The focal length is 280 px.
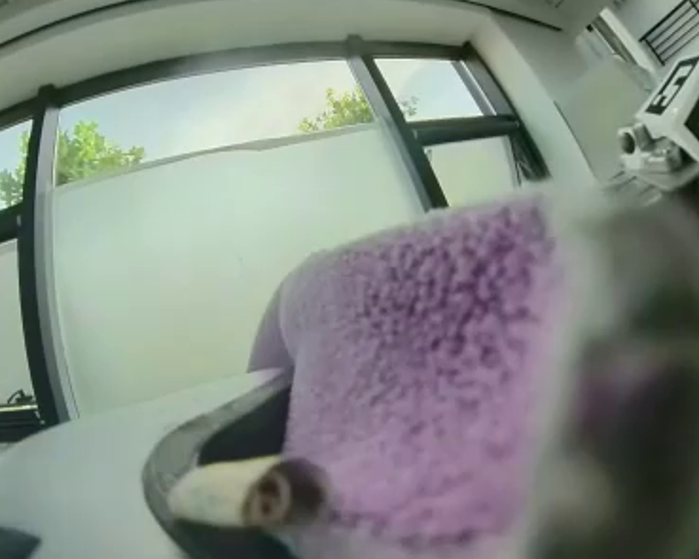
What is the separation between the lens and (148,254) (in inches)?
37.53

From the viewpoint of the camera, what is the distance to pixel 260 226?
1.096m

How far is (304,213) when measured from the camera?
3.788 feet

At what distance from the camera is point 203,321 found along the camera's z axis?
99.7 centimetres

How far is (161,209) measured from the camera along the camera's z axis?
0.983 meters

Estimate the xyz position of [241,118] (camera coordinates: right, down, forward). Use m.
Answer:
(-0.507, -0.756, 1.146)

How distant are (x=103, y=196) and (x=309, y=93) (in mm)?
1121

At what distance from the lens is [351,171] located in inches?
48.86

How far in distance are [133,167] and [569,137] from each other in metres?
2.219

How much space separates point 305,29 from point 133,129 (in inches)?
40.74

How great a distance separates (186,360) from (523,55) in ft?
7.797

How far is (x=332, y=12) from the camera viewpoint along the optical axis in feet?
3.464

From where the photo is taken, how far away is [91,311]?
867 millimetres

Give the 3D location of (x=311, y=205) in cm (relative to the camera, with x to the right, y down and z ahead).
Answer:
(-15.8, -31.1, 116.8)

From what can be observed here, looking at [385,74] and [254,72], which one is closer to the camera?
[254,72]

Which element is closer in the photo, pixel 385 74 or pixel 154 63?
pixel 154 63

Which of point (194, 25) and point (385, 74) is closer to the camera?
point (194, 25)
